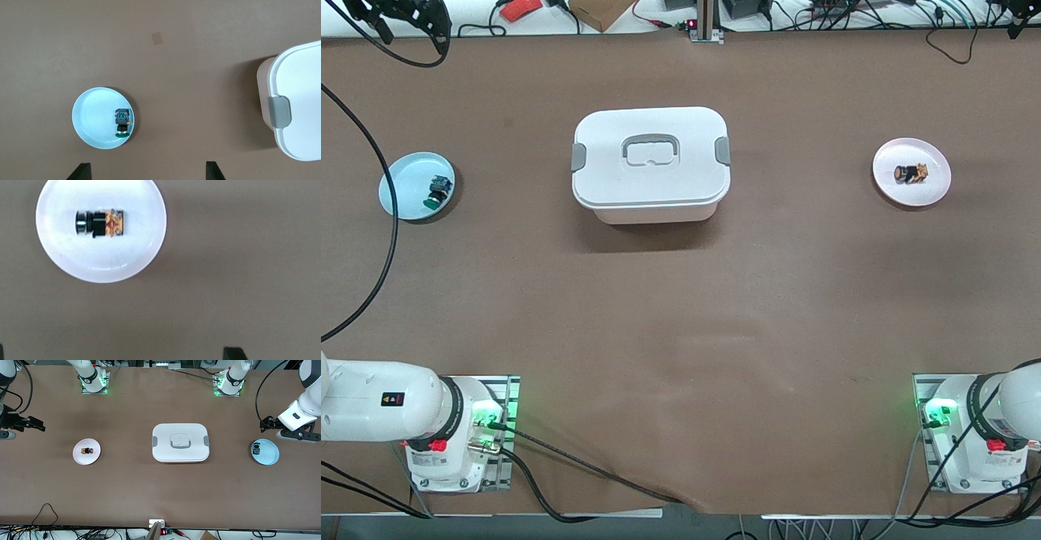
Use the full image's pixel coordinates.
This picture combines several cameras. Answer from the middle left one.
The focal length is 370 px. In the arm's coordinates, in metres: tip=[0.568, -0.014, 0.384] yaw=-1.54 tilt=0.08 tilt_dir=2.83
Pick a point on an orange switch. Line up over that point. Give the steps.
Orange switch: at (100, 221)
Where the gripper would land: (137, 213)
Error right in the picture ≈ -0.051 m
Error up in the picture ≈ -0.007 m
Picture right, in the arm's axes = (cos(yaw), sin(yaw)) = (cos(-1.54), sin(-1.54)) = (0.031, -1.000)
Picture up, in the arm's axes = (-sin(yaw), cos(yaw)) = (1.000, 0.031)
Move = error right * picture right + error up * picture up = -0.051 * (0.031, -1.000) + (-0.007) * (1.000, 0.031) = (-0.009, 0.051) m
Target = tip + move = (0.568, -0.014) + (-0.009, 0.051) = (0.559, 0.037) m
Distance to move = sqrt((-0.009)^2 + 0.051^2) = 0.052 m
Lined up already (within 0.02 m)? 0.052 >= 0.02, so no
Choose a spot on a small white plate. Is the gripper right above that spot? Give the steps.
Small white plate: at (62, 258)
Where the gripper would land: (137, 213)
Error right in the picture ≈ -0.112 m
Error up in the picture ≈ -0.066 m
Picture right, in the arm's axes = (cos(yaw), sin(yaw)) = (cos(-1.54), sin(-1.54)) = (0.031, -1.000)
Picture up, in the arm's axes = (-sin(yaw), cos(yaw)) = (1.000, 0.031)
Move = error right * picture right + error up * picture up = -0.112 * (0.031, -1.000) + (-0.066) * (1.000, 0.031) = (-0.069, 0.110) m
Target = tip + move = (0.568, -0.014) + (-0.069, 0.110) = (0.499, 0.096) m
Distance to move = sqrt((-0.069)^2 + 0.110^2) = 0.130 m
Lined up (within 0.02 m)? 0.130 >= 0.02, so no
